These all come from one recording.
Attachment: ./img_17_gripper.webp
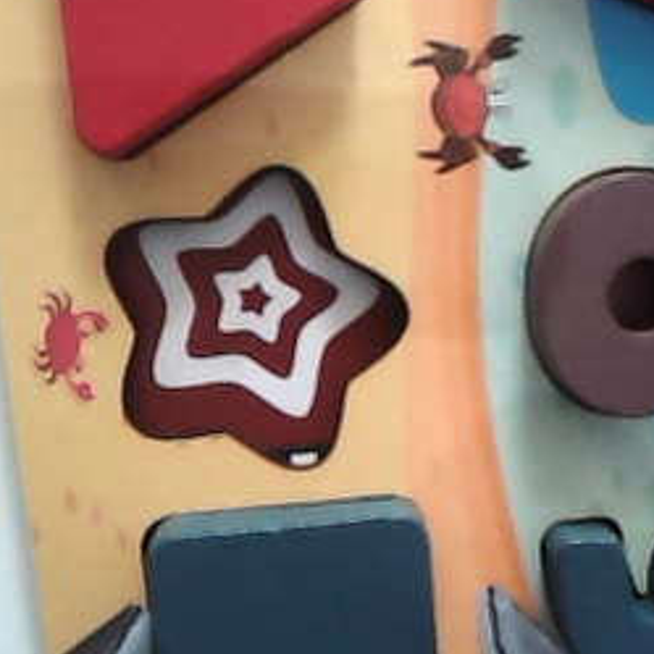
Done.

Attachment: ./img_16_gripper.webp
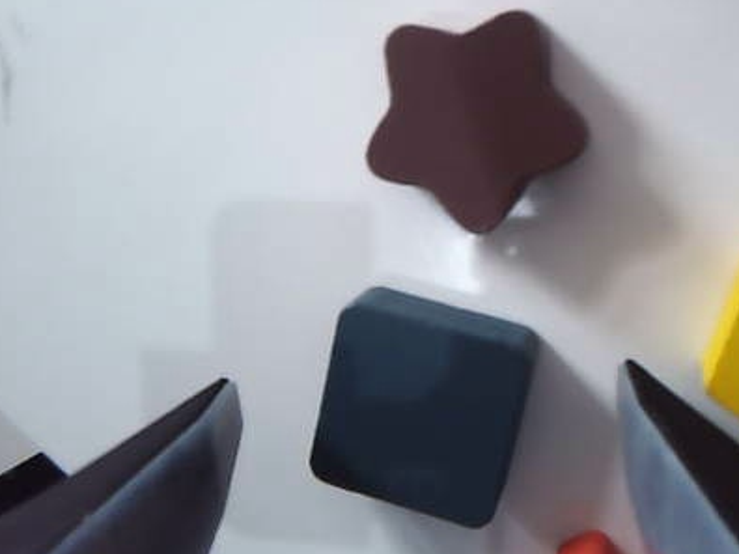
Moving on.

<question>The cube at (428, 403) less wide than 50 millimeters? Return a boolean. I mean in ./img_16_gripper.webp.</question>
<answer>True</answer>
